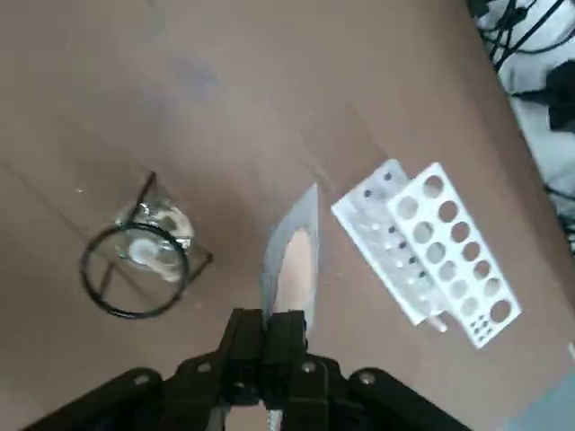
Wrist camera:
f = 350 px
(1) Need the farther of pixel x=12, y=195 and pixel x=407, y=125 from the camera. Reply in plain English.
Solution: That would be pixel x=407, y=125.
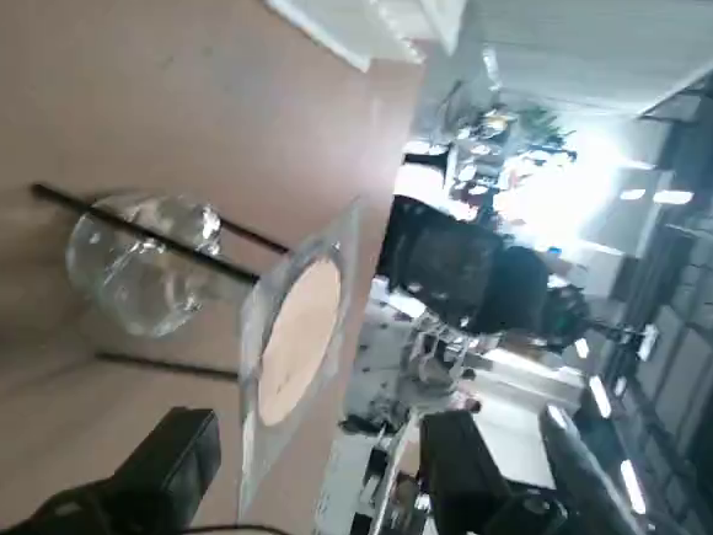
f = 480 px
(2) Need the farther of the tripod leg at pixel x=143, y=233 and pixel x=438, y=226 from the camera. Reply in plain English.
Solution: That would be pixel x=438, y=226.
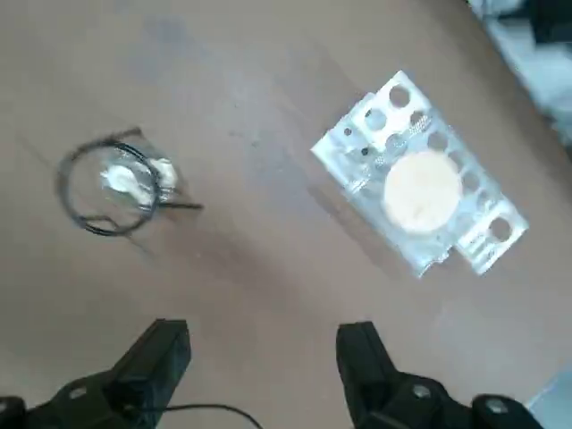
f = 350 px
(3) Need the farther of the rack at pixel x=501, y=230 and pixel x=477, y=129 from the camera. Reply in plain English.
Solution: That would be pixel x=477, y=129.
